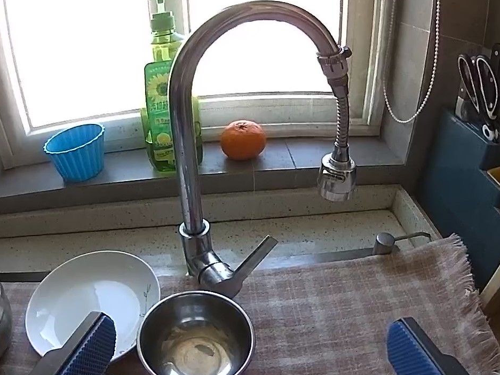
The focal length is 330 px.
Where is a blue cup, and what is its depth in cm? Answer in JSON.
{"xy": [76, 149], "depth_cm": 45.7}
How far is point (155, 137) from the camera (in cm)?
47.1
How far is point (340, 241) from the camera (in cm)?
51.1
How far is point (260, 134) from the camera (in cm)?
51.2
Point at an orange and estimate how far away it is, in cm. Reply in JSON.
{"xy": [241, 140], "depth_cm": 50.6}
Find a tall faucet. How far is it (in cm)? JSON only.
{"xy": [336, 176], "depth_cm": 39.0}
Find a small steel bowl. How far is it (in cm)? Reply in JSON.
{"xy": [197, 337], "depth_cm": 32.9}
